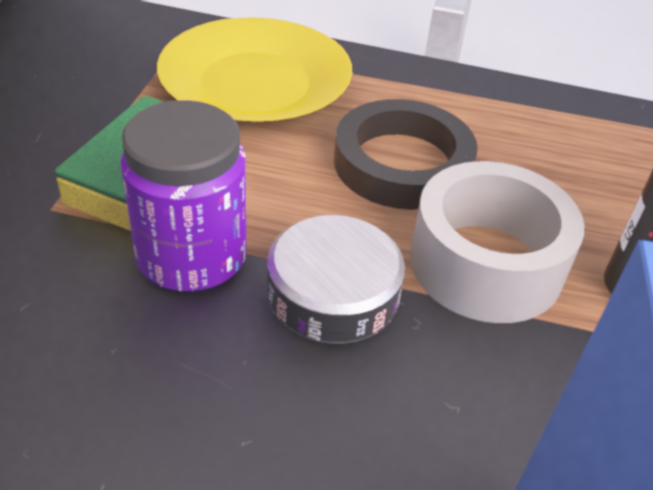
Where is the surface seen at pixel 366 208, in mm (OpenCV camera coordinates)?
(29, -27, 551)

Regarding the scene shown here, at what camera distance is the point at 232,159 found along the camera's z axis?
0.430 meters

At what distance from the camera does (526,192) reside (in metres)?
0.512

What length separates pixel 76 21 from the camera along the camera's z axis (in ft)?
2.352

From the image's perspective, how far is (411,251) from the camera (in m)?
0.512

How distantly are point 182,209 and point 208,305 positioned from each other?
0.076 metres

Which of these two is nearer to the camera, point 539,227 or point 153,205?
point 153,205

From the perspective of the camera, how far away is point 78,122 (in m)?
0.603

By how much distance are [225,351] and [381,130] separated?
24.8 centimetres

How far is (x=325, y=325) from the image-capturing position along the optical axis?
44.4 cm

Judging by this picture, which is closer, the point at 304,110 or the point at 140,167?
the point at 140,167

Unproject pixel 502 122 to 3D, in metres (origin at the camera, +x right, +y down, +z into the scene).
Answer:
(0.149, -0.104, 0.641)

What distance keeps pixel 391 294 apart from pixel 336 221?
0.067m

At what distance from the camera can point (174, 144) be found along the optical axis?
1.389 ft

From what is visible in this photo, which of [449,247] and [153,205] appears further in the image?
[449,247]

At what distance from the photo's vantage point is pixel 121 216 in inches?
20.04

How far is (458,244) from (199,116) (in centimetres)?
17.4
